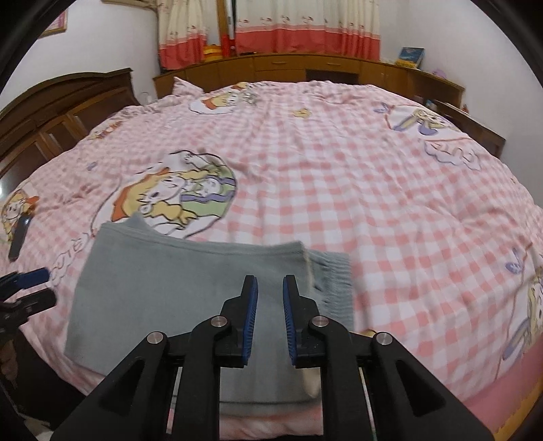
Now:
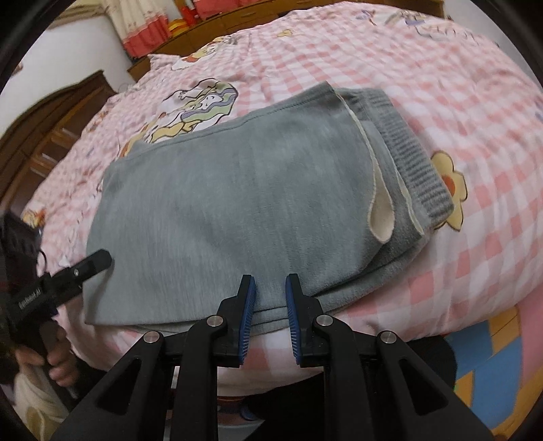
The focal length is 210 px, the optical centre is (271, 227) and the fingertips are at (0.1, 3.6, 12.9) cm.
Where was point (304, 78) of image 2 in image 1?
[297, 199]
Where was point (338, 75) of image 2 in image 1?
[327, 209]
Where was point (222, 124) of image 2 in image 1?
[210, 243]
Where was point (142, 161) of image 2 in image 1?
[137, 246]
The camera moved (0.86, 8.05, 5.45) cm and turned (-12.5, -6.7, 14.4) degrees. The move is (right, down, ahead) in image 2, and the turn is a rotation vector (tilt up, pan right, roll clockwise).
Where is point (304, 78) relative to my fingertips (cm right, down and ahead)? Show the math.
Match in image 1: (297, 199)
Lens distortion: too large to triangulate
Estimated depth ≈ 22.0 cm
Right of the camera ≈ 4.2 cm
Down from the camera ≈ -19.5 cm
Offset = (right, down, depth) - fingertips = (4.2, -19.5, 22.0) - (0.1, 3.6, 12.9) = (4.1, -23.1, 9.1) cm
Would the fingertips close on that exact spot? no
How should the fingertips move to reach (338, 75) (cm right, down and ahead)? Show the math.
Match in image 1: (327, 209)
Lens distortion: too large to triangulate
Estimated depth ≈ 19.5 cm
Right of the camera ≈ 8.1 cm
Down from the camera ≈ -18.5 cm
Offset = (right, down, depth) - fingertips = (8.1, -18.5, 19.5) - (0.1, 3.6, 12.9) = (8.0, -22.1, 6.6) cm
Would the fingertips close on that exact spot? no
